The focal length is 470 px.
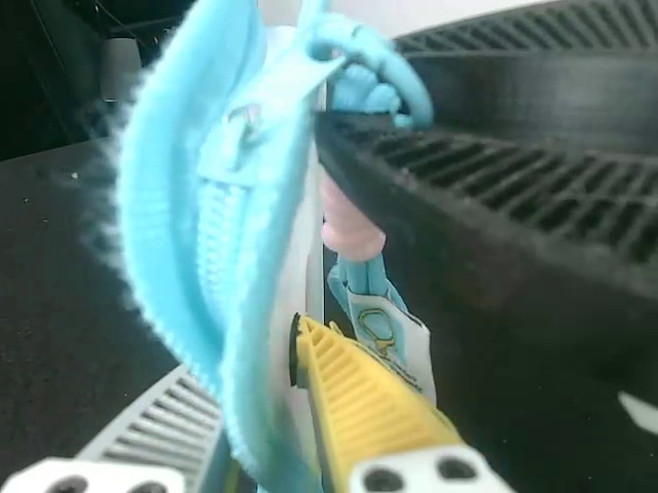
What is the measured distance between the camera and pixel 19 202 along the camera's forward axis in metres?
0.38

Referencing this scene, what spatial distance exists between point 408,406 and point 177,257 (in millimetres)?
51

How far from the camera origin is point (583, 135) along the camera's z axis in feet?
0.30

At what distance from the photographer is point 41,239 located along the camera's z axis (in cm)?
35.3

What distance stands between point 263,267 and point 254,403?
2.6 cm

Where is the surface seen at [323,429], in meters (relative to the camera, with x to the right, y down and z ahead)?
(0.001, 0.035, 0.088)

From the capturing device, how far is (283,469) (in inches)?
3.73

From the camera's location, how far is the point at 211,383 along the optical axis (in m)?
0.09

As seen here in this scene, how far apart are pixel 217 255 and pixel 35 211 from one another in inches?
14.20

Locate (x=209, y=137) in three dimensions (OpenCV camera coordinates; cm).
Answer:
(-1.9, -1.8, 8.2)

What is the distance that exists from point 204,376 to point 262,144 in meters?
0.04

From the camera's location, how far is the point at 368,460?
0.07 meters

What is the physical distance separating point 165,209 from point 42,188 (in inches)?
14.86

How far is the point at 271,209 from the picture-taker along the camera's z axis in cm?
8.1

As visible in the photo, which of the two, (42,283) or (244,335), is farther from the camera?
(42,283)

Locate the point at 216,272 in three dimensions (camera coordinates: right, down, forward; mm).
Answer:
(-18, 6, 83)

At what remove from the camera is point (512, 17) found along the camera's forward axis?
109 mm

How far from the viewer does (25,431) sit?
0.830ft

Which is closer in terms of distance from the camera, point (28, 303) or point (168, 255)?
point (168, 255)

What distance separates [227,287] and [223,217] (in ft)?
0.04

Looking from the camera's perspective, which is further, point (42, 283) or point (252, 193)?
point (42, 283)
